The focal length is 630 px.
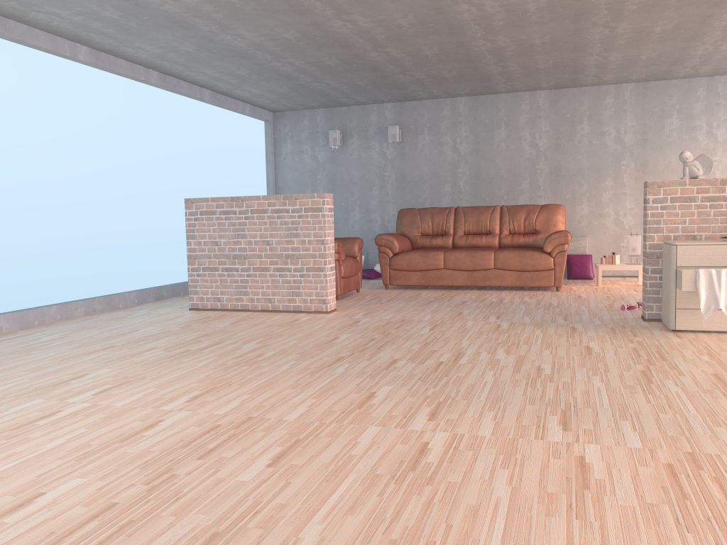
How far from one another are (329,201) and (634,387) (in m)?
3.27

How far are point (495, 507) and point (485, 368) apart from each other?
1.65 meters

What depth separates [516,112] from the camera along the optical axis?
8424 millimetres

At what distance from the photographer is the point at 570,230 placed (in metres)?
8.34

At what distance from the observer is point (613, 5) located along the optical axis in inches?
197

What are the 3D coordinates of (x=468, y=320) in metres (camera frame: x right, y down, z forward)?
(0.84, 0.38, 5.01)

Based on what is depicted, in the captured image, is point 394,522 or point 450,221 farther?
point 450,221

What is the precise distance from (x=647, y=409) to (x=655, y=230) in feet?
8.12

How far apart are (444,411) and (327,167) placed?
23.1 ft

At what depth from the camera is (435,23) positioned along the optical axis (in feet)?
17.6

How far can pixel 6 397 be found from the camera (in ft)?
9.91

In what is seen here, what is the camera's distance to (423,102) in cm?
879

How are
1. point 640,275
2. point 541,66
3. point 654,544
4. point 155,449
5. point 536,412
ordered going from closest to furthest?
point 654,544
point 155,449
point 536,412
point 541,66
point 640,275

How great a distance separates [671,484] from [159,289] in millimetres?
5905

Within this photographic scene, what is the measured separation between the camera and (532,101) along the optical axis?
27.4 feet

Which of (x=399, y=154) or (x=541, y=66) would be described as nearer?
(x=541, y=66)

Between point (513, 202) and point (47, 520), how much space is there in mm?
7564

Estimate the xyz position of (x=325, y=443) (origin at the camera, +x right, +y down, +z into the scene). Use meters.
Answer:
(-0.14, 0.62, 2.30)

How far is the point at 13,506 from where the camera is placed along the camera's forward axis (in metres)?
1.84

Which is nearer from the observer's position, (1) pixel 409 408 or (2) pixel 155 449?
(2) pixel 155 449

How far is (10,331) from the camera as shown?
5.00m

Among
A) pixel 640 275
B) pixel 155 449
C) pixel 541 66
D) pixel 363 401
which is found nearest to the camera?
pixel 155 449

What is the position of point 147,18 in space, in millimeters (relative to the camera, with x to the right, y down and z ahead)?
(-1735, -2042, 5052)
